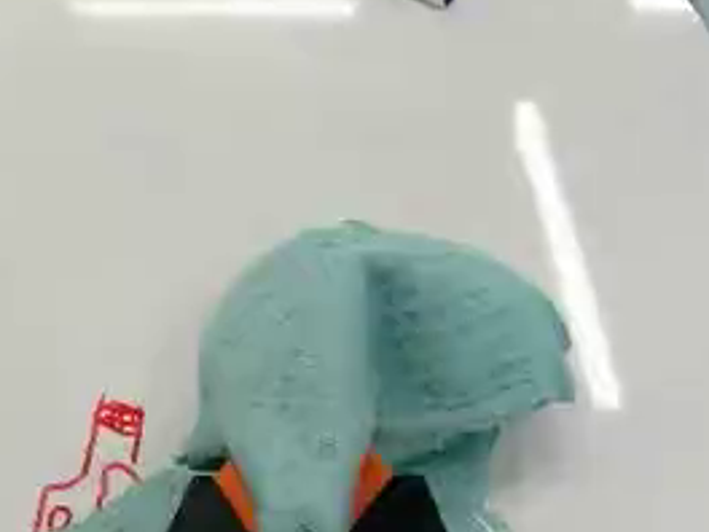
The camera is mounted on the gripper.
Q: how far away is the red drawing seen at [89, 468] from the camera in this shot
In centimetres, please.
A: About 21.6 centimeters
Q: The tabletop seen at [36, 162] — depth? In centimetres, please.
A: About 32.4 centimeters
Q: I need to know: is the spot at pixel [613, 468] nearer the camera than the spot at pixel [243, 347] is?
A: No
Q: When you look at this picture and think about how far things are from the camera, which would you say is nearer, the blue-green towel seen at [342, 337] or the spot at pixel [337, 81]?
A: The blue-green towel seen at [342, 337]
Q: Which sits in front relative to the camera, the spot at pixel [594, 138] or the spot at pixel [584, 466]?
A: The spot at pixel [584, 466]
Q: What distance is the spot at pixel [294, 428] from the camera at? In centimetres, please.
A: About 14.5 centimeters
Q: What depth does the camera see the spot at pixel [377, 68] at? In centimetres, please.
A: About 39.7 centimeters
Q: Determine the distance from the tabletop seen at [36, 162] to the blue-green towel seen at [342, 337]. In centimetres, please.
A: About 23.7 centimeters
